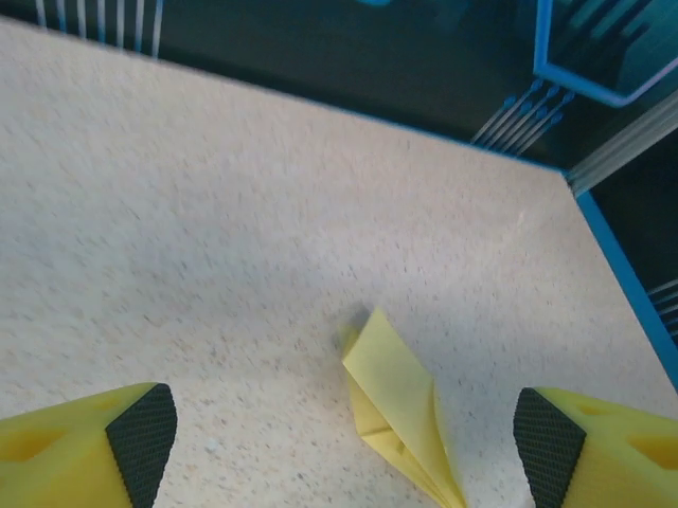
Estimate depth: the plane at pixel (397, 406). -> The camera sees the plane at pixel (397, 406) at a depth of 0.382 m.
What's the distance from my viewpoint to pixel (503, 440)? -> The depth of pixel (503, 440) is 0.415 m.
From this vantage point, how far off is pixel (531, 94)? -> From where the picture was taken, pixel (531, 94) is about 0.639 m away.
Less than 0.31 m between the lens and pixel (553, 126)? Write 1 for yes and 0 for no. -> 0
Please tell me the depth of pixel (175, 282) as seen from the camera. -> By my estimate, pixel (175, 282) is 0.354 m from the camera.
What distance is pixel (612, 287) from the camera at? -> The camera's distance to pixel (612, 287) comes out to 0.656 m.
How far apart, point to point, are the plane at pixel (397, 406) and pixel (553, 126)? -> Going straight from the plane at pixel (397, 406) to pixel (553, 126) covers 0.580 m.
